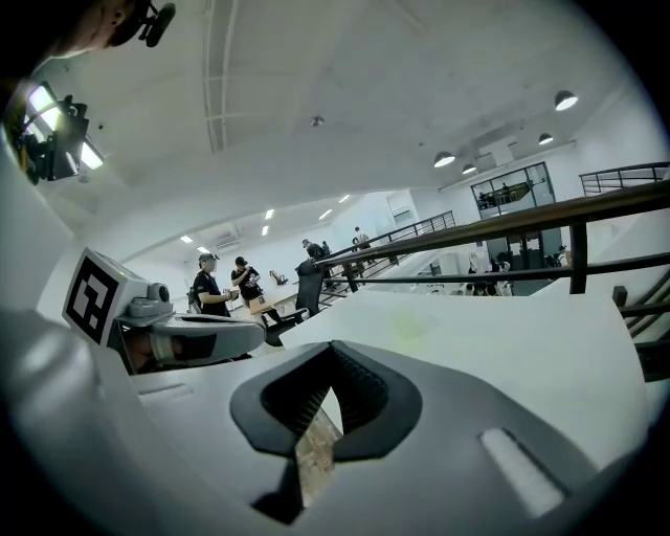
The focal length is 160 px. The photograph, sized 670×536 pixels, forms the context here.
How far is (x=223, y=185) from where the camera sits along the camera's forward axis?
205.5 cm

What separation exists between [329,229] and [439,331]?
622.4 centimetres

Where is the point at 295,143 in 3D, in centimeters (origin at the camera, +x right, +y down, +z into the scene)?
(-68.5, -214.8, 235.0)

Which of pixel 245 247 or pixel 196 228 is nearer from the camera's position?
pixel 196 228

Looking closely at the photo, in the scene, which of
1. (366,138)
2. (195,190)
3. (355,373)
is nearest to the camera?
(355,373)

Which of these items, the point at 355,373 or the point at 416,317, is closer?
the point at 355,373

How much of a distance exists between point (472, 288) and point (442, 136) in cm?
442.8

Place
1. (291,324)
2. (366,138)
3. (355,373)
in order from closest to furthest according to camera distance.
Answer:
1. (355,373)
2. (291,324)
3. (366,138)

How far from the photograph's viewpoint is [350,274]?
1376mm

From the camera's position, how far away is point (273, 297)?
2059mm

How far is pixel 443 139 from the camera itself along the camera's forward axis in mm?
3194

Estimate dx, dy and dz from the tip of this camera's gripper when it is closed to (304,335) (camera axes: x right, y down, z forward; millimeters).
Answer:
(-140, 288, 616)

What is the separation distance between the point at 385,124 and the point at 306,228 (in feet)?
14.477

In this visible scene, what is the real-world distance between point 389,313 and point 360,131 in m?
3.630

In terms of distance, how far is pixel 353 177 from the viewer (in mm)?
3136

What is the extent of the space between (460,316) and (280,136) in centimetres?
326.5

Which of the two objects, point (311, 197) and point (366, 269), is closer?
point (311, 197)

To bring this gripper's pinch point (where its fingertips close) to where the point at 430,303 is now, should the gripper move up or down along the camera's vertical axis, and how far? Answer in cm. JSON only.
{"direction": "down", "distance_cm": 9.9}

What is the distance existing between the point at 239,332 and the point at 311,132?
3.381 meters

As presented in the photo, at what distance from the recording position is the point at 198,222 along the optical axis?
6.437 ft

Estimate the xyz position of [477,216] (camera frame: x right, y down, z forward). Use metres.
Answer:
(5.701, -1.958, 4.857)

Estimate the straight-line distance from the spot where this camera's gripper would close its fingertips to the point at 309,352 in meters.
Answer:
0.017

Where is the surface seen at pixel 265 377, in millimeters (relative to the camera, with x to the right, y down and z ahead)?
(-32, 53, 61)

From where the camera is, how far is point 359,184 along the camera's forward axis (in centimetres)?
328.9

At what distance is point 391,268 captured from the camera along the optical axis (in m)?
3.935

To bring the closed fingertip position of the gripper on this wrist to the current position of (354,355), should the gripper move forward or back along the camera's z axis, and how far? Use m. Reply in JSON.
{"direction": "back", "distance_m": 0.021}

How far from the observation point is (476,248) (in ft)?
17.081
